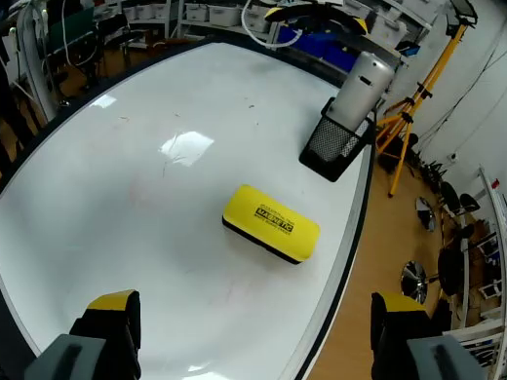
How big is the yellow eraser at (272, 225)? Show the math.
Physical span: about 10.9 cm
Edges: (229, 200), (313, 249)
Apparent span = sqrt((313 - 229)^2 + (249 - 200)^2) = 97 px
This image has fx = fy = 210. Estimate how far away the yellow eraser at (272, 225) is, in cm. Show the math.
Distance = focal length * physical span / apparent span = 210 * 10.9 / 97 = 23.6 cm
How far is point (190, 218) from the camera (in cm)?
23.8
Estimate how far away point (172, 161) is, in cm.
27.2
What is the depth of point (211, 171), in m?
0.277
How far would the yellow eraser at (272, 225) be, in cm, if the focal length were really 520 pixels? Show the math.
Distance = focal length * physical span / apparent span = 520 * 10.9 / 97 = 58.4 cm
